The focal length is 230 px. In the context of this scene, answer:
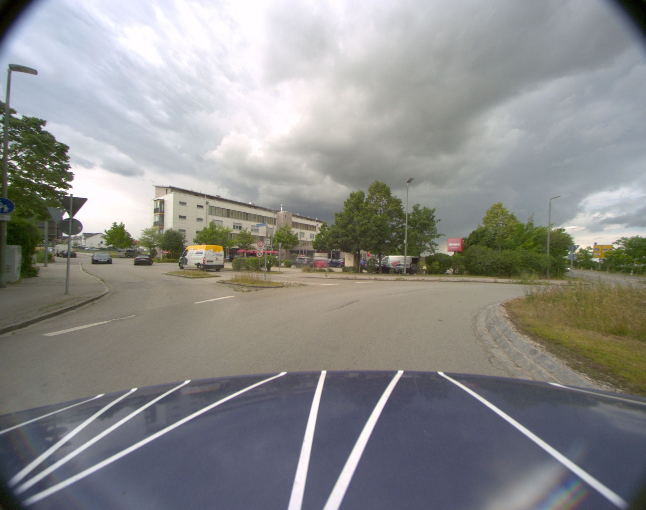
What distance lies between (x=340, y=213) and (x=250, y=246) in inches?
1260

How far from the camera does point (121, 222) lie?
51.3 meters

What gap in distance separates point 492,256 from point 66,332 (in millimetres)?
27276

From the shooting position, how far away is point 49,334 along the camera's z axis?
468cm

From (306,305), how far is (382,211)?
1753 cm

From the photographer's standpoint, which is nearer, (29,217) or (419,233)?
(29,217)

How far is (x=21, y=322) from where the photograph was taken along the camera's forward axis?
5.10 meters

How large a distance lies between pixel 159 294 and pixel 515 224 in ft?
118

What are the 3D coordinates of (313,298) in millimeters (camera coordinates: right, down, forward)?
(-433, 1600, 8952)

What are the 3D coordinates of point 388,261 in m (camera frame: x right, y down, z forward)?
(7.62, 0.47, 26.82)

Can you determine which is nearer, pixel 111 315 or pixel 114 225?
pixel 111 315

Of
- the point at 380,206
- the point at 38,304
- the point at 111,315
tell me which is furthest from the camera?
the point at 380,206

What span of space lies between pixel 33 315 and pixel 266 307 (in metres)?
5.66

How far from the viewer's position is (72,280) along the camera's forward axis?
12.5 m

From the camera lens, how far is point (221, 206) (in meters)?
52.8

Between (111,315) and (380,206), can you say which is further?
(380,206)

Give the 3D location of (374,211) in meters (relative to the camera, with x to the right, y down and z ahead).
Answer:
(4.44, -4.07, 19.89)

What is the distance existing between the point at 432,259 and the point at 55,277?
29130 mm

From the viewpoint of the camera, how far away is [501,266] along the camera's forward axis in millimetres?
20619

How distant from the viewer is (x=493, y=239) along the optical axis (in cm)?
2600

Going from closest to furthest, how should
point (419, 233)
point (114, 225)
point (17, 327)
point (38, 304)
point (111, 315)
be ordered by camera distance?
point (17, 327)
point (111, 315)
point (38, 304)
point (419, 233)
point (114, 225)

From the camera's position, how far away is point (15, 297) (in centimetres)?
764

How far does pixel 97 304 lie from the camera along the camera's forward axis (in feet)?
24.7
